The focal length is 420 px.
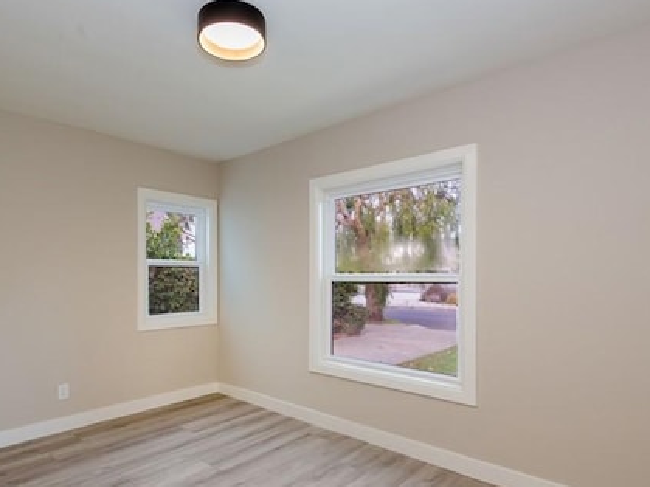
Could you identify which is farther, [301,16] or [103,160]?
[103,160]

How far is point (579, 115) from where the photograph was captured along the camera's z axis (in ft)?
8.02

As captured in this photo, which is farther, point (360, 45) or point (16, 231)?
point (16, 231)

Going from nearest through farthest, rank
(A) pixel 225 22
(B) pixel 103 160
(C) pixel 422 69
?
(A) pixel 225 22
(C) pixel 422 69
(B) pixel 103 160

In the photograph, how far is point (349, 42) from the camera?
2.35m

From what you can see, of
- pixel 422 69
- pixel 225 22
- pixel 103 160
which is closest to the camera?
pixel 225 22

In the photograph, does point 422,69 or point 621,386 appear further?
point 422,69

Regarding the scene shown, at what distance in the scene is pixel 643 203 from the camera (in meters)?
2.25

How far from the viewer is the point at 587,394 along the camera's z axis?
91.2 inches

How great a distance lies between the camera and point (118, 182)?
360 cm

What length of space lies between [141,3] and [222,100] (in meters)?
1.04

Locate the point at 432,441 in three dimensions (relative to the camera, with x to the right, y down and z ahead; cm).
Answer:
(71, 135, 282)

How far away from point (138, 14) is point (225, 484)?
260 centimetres

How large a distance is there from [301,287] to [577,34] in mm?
2432

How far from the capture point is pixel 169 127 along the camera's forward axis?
344cm

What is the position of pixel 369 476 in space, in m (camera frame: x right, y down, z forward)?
(0.27, 1.49, 2.59)

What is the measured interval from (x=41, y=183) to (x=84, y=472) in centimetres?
216

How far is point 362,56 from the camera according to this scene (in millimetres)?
2490

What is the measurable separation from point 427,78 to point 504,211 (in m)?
0.95

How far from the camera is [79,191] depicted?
3.33 metres

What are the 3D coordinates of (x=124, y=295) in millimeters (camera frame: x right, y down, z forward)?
(-1820, 475, 3579)

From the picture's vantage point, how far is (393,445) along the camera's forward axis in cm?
298

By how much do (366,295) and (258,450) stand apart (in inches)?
56.6
